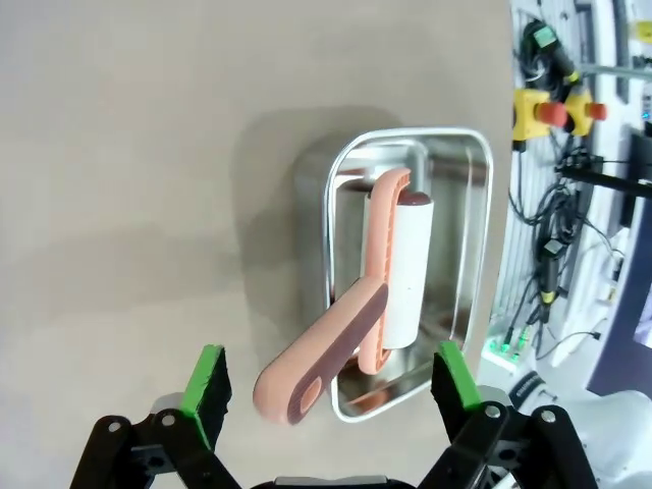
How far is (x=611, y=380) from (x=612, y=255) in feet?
1.28

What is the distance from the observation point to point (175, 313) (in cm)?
20.1

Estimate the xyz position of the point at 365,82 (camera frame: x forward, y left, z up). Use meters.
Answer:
(0.218, -0.025, 0.107)

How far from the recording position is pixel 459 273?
0.26 metres

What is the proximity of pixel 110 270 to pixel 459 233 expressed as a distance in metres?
0.23

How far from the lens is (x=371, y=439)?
1.128ft

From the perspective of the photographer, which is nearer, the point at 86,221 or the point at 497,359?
the point at 86,221

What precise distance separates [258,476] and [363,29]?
0.35 metres

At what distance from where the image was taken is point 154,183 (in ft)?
0.57

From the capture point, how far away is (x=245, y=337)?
23.0 centimetres

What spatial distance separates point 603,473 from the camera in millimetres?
385

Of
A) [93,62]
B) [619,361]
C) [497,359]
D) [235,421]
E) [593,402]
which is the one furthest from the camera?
[619,361]

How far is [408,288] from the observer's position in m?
0.23

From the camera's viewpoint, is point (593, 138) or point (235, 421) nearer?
point (235, 421)

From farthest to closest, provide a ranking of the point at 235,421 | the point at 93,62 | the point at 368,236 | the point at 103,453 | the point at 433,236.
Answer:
the point at 433,236
the point at 235,421
the point at 368,236
the point at 93,62
the point at 103,453

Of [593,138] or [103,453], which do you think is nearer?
[103,453]

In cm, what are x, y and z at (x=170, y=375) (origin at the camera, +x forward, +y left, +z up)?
(21.0, 9.7, -7.9)

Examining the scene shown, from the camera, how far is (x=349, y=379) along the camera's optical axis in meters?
0.25

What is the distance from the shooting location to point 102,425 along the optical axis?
0.08m

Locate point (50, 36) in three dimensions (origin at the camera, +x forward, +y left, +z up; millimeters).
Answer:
(121, 133, 104)

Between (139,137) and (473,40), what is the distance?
260 millimetres

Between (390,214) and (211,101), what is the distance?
113 mm

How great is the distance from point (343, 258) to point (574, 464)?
196 mm
